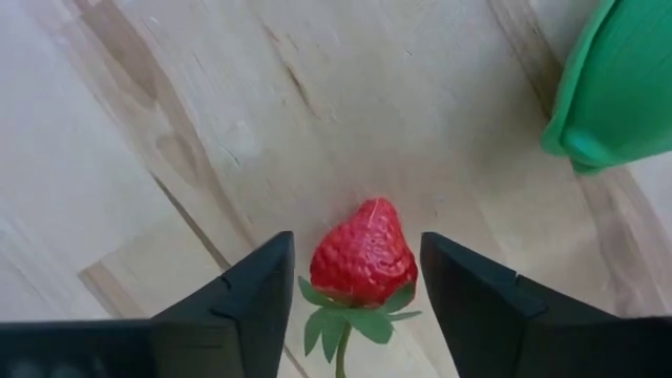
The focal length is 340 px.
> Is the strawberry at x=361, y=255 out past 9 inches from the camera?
no
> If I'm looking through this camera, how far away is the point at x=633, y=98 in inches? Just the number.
3.2
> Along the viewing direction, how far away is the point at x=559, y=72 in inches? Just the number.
4.3
